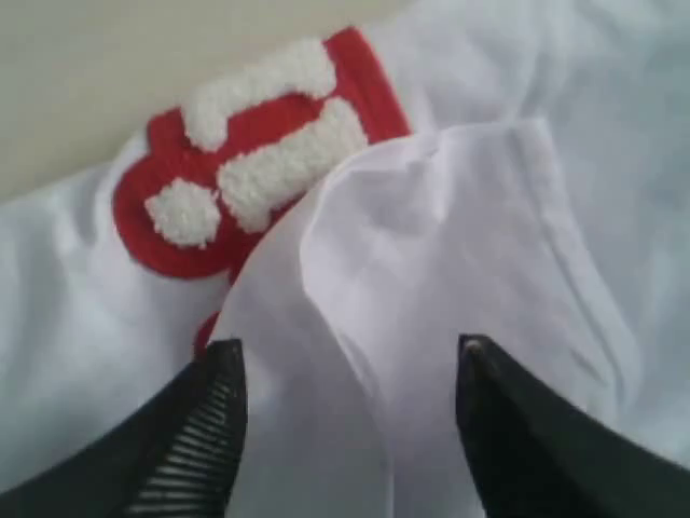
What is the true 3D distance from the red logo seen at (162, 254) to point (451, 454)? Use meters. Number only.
0.104
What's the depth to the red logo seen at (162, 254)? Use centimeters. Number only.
16.6
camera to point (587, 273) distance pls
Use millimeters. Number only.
165
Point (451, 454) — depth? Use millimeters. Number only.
150
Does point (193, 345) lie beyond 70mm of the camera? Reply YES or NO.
YES.
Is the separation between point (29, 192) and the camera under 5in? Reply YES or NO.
NO.
